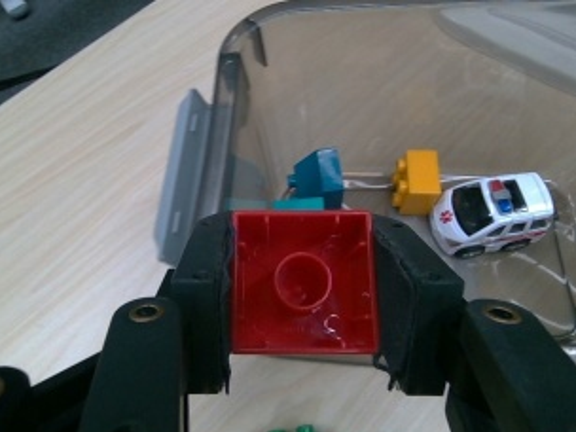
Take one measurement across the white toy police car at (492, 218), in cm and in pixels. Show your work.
Physical size ≈ 4.8 cm
Edge pixels: (485, 176), (498, 251)
Size in the image = √((498 - 485)² + (251 - 176)²) = 76 px
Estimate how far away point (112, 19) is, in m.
1.347
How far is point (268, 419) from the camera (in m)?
0.240
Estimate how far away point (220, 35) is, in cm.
37.7
